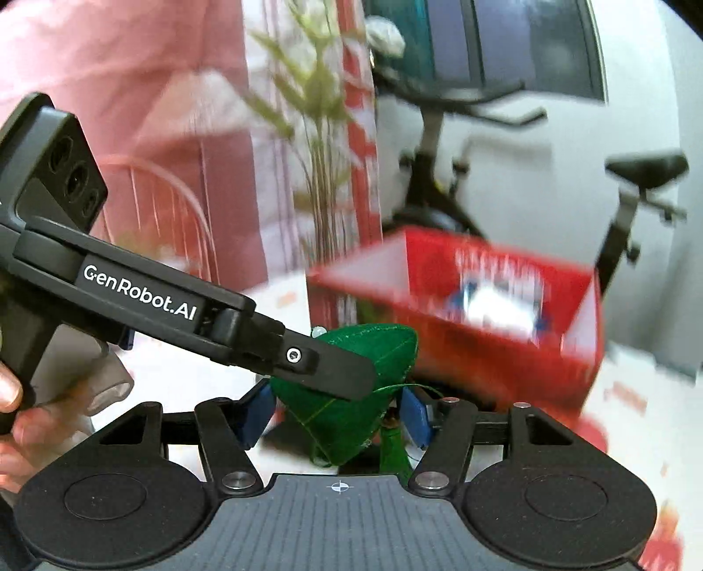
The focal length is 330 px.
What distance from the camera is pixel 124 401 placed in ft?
1.14

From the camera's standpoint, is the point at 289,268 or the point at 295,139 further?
the point at 289,268

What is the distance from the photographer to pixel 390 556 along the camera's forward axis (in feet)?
0.14

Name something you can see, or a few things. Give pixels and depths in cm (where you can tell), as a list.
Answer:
- green tassel (391, 447)
- plant (316, 110): 62.3 cm

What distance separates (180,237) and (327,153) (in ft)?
1.25

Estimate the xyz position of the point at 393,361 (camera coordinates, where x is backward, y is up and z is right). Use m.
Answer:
(-0.138, -0.024, 0.024)

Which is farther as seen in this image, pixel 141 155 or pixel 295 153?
pixel 295 153

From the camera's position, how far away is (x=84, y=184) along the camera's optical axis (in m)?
0.12

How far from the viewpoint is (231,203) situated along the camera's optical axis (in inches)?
21.65

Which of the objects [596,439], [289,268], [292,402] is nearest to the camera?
[292,402]

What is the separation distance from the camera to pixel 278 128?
0.57 m

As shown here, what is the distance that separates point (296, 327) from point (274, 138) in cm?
37.2

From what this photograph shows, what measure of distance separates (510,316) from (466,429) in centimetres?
34.4

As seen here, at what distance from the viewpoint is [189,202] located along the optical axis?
19.06 inches

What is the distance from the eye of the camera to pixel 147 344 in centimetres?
46.9

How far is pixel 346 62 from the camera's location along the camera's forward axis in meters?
0.63

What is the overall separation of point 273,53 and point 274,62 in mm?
20

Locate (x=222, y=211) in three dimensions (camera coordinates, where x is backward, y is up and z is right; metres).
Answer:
(-0.539, 0.167, -0.205)
